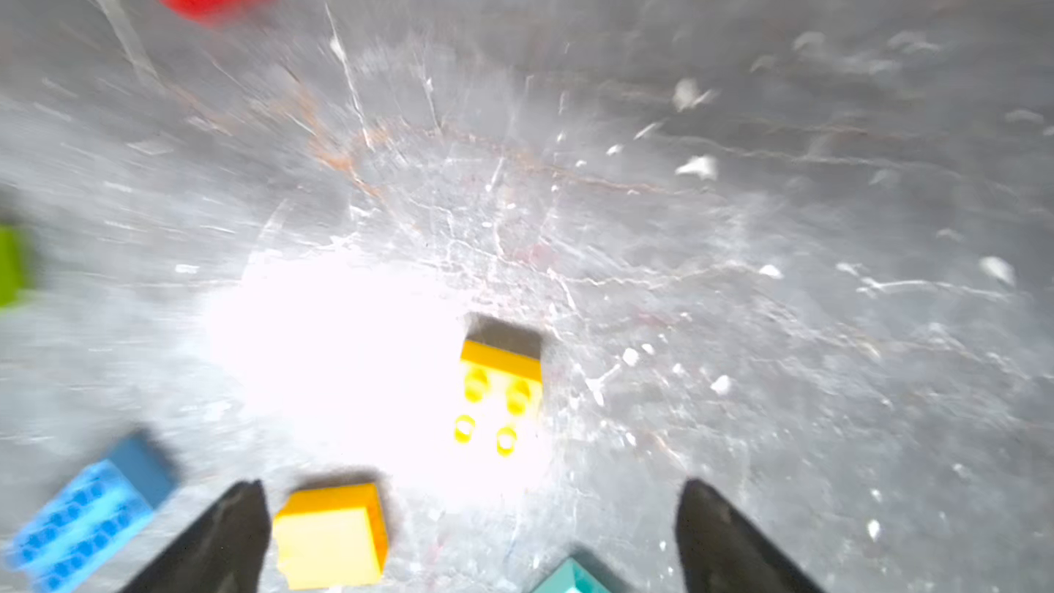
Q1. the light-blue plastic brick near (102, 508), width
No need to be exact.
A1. Approximately 32 mm.

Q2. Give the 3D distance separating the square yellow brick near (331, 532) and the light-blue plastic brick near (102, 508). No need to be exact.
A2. Approximately 95 mm.

